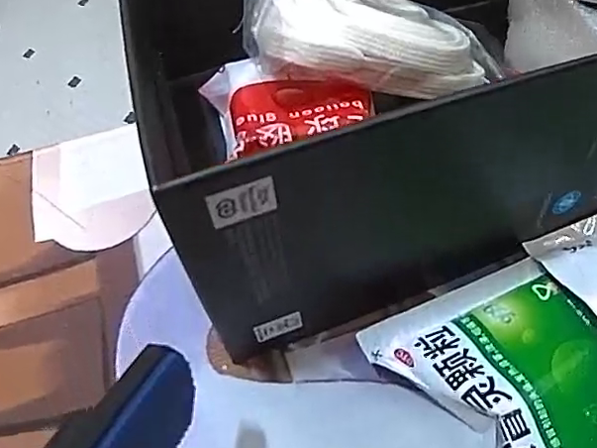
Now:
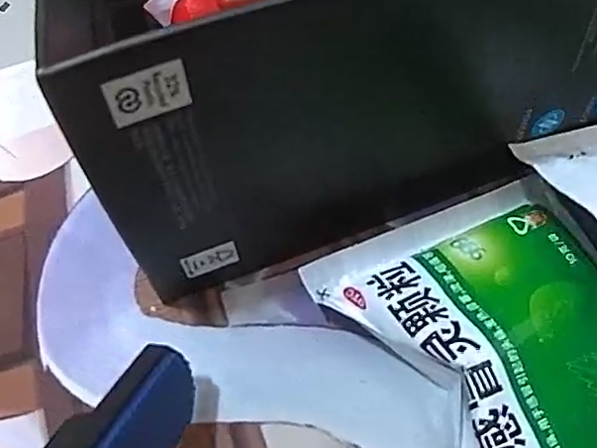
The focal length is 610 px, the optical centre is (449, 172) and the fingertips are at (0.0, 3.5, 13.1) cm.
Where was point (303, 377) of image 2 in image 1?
[359, 425]
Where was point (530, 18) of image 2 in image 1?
[549, 122]
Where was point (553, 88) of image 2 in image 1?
[570, 176]
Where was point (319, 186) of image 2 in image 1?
[371, 262]
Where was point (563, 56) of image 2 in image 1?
[578, 150]
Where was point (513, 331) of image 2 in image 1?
[538, 383]
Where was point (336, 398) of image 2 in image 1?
[385, 442]
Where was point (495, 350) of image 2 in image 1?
[524, 400]
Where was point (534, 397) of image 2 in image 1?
[556, 439]
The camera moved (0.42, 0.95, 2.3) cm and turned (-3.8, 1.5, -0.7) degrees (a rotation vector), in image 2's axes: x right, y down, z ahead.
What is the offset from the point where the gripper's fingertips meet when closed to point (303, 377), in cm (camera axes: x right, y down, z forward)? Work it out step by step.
Match in image 1: (359, 425)
Lens distortion: large, but it has little effect on this depth
Without the rotation = (359, 425) rotated by (3.8, -1.5, 0.7) degrees = (342, 379)
Parallax in x = 342 - 303 = 39 px
Pixels from centre = 342 - 449 = -107 px
Depth = (focal length * move right - pixels from centre * move ahead) / parallax = (610 * 0.42 - (-107) * 2.3) / 39 = (256.2 - (-246.1)) / 39 = 502.3 / 39 = 12.9 cm
Right of the camera ≈ -3.3 cm
Down from the camera ≈ 4.6 cm
From the fingertips = (right, down, depth) - fingertips = (-3.3, 4.6, 12.9) - (0.0, 3.5, 13.1) = (-3.3, 1.1, -0.2) cm
If I closed now, would that point be between the fingertips? maybe
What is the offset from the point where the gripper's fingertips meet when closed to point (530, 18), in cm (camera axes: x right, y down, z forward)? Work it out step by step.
Match in image 1: (549, 122)
Lens distortion: small
Without the rotation = (549, 122) rotated by (3.8, -1.5, 0.7) degrees = (534, 82)
Parallax in y = 82 - 18 = 64 px
Pixels from centre = 82 - 172 = -90 px
Depth = (focal length * move down - pixels from centre * move ahead) / parallax = (610 * 0.95 - (-90) * 2.3) / 64 = (579.5 - (-207)) / 64 = 786.5 / 64 = 12.3 cm
Right of the camera = (x - centre x) * depth / focal length = (530 - 449) * 12.3 / 610 = 1.6 cm
Down from the camera = (y - centre y) * depth / focal length = (18 - 172) * 12.3 / 610 = -3.1 cm
From the fingertips = (right, down, depth) - fingertips = (1.6, -3.1, 12.3) - (0.0, 3.5, 13.1) = (1.6, -6.6, -0.8) cm
If I closed now, would that point be between the fingertips? no
